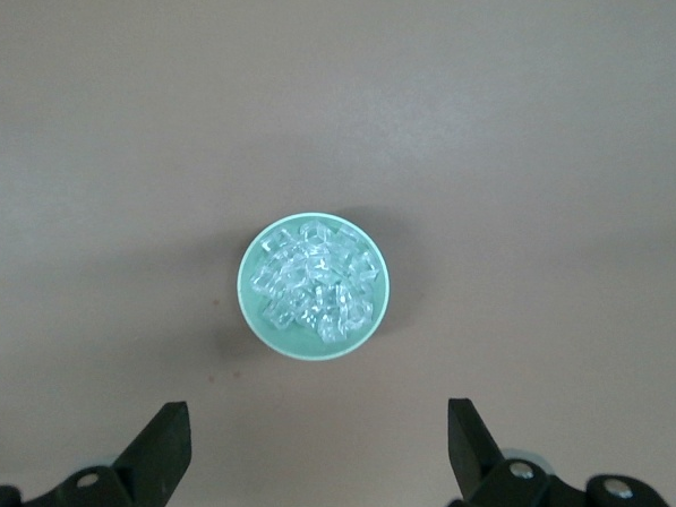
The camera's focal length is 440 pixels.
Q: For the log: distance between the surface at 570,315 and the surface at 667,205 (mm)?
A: Just about 144 mm.
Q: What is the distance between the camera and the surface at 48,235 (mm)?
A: 438 mm from the camera.
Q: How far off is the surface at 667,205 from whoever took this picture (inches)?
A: Around 16.7 in.
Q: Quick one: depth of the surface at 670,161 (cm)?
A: It's 41.8 cm away.
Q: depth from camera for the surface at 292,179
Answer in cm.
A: Roughly 42.6 cm.
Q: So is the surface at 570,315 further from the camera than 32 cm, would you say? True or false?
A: true
